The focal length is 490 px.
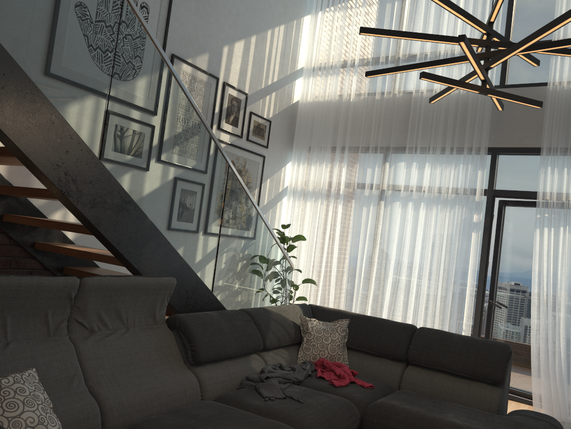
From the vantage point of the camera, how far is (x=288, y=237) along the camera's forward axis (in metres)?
5.79

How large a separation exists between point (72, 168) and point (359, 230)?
12.5ft

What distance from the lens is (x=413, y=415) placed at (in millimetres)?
2758

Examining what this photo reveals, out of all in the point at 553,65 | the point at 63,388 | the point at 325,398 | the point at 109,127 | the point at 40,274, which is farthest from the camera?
the point at 553,65

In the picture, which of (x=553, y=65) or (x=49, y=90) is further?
(x=553, y=65)

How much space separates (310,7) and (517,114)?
2.92 metres

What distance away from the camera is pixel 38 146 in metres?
2.28

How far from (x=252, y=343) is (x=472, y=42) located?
2149 mm

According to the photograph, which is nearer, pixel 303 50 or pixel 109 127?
pixel 109 127

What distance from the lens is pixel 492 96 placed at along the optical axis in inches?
82.2

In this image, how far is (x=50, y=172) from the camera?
2.33 metres

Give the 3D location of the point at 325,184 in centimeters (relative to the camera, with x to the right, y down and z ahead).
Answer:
(47, -35, 585)

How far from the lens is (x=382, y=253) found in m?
5.41

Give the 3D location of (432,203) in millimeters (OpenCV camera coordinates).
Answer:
(1552, -120, 5202)

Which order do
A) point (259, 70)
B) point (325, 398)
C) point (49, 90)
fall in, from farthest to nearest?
point (259, 70)
point (325, 398)
point (49, 90)

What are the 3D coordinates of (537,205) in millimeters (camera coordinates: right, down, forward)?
(2411, -83, 4725)

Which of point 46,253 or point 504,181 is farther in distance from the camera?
point 504,181

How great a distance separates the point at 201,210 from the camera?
3293 millimetres

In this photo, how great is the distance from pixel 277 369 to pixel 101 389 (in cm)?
128

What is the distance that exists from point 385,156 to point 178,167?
10.4 feet

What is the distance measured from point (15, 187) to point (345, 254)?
3773 millimetres

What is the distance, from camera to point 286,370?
3.28 meters

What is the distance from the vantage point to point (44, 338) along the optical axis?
2249 mm
